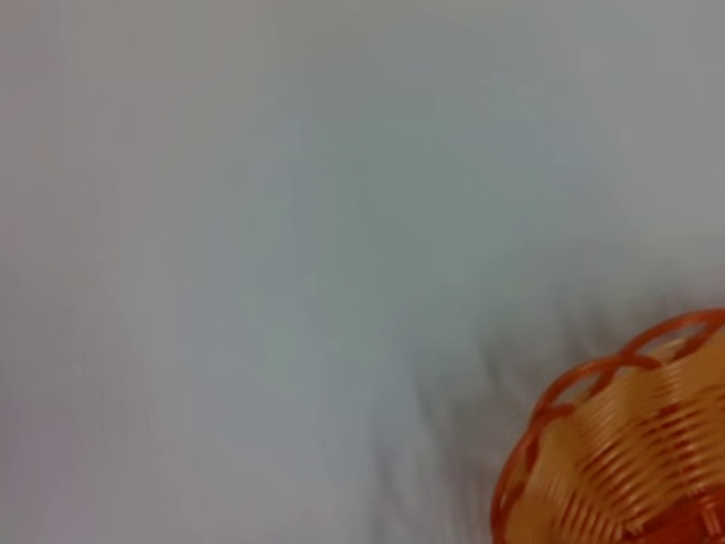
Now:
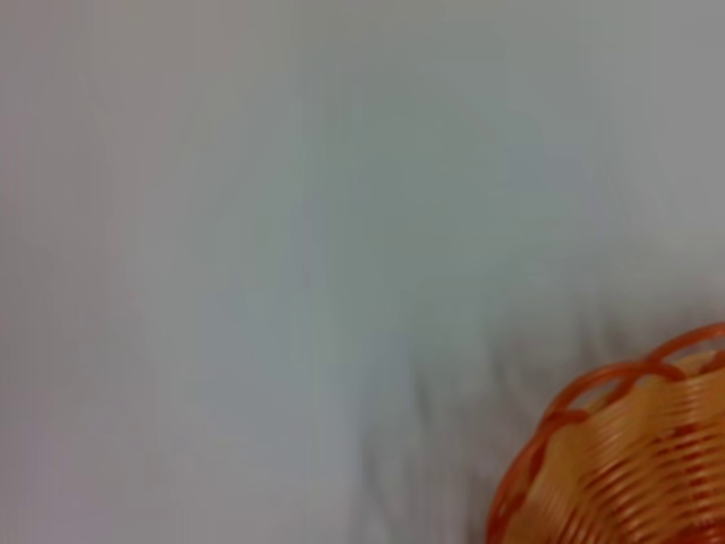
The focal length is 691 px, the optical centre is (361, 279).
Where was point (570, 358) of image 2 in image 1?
[557, 352]
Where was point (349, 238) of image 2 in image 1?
[341, 262]
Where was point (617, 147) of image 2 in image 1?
[581, 151]
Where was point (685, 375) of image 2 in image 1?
[661, 363]
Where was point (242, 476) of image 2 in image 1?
[267, 493]
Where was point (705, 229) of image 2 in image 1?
[670, 219]
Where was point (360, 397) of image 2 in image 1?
[367, 408]
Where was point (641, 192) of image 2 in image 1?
[608, 190]
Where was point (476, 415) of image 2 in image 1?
[476, 414]
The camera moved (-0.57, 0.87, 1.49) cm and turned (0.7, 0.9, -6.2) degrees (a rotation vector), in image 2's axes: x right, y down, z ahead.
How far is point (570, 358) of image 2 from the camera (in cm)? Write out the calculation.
Match in image 1: (557, 352)
Lens distortion: small
Without the rotation = (557, 352) rotated by (-0.7, -0.9, 6.2) degrees = (536, 380)
Shift in x = 536 - 570 = -34 px
Pixels from centre = 536 - 361 = 175 px
Depth = (focal length · move right - pixels from centre · move ahead) / shift = (691 · (-0.57) - 175 · 1.49) / (-34) = (-393.87 - 260.75) / (-34) = -654.62 / (-34) = 19.3 cm
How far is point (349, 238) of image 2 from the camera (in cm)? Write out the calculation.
Match in image 1: (341, 262)
Lens distortion: small
Without the rotation = (341, 262) rotated by (-0.7, -0.9, 6.2) degrees = (332, 268)
Shift in y = 268 - 238 = 30 px
Pixels from centre = 268 - 279 = -11 px
Depth = (focal length · move down - pixels from centre · move ahead) / shift = (691 · 0.87 - (-11) · 1.49) / 30 = (601.17 - (-16.39)) / 30 = 617.56 / 30 = 20.6 cm
